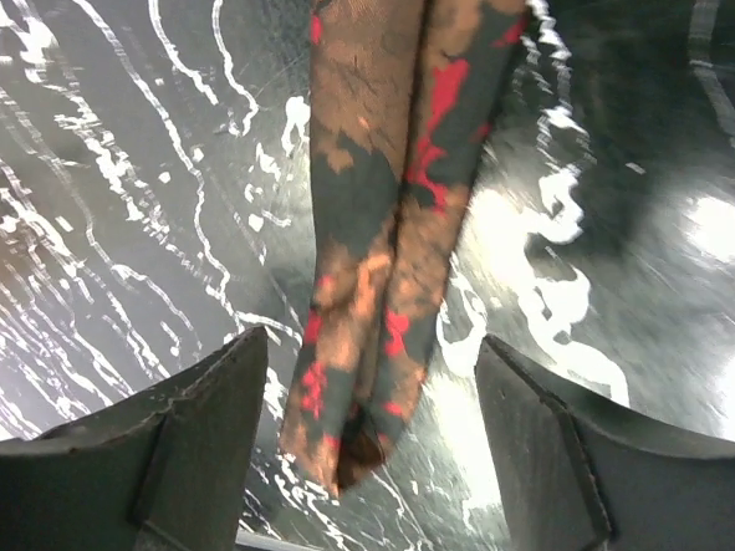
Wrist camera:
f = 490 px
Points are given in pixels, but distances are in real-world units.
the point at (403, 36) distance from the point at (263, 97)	2.5 in.
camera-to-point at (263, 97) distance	6.7 in.
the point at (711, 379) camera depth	6.0 in.
